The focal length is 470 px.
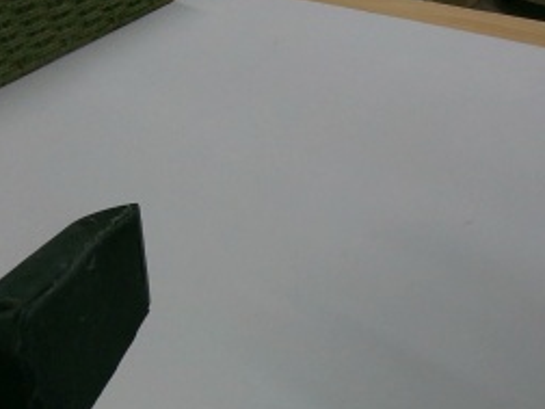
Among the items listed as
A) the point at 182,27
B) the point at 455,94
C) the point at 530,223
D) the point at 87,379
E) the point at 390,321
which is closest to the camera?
the point at 87,379

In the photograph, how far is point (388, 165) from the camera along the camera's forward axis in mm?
296

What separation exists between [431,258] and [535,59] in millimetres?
229

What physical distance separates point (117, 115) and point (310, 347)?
0.838 ft

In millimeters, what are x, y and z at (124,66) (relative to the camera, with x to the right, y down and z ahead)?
(-134, -127, 441)

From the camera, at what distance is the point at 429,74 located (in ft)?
1.198

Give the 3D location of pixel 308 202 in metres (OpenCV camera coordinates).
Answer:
(0.022, -0.001, 0.283)

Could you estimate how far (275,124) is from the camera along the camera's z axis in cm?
34.6

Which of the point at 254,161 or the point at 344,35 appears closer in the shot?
the point at 254,161

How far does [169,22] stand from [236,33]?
0.281 feet

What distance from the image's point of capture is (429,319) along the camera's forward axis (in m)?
0.216

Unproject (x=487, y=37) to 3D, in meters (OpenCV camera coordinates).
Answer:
(0.192, -0.148, 0.397)

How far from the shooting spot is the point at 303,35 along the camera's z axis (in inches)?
17.43

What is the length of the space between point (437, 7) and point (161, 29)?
0.966 ft

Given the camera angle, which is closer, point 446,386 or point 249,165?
point 446,386

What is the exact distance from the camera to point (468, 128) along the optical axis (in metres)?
0.310

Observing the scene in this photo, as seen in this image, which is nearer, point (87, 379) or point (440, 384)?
point (87, 379)

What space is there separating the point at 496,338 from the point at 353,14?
364mm

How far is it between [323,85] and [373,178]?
118mm

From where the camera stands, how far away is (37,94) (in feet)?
1.386

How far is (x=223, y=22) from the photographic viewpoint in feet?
1.594

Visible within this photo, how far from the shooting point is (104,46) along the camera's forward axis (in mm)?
476

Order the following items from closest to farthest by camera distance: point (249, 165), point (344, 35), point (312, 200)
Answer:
point (312, 200) → point (249, 165) → point (344, 35)
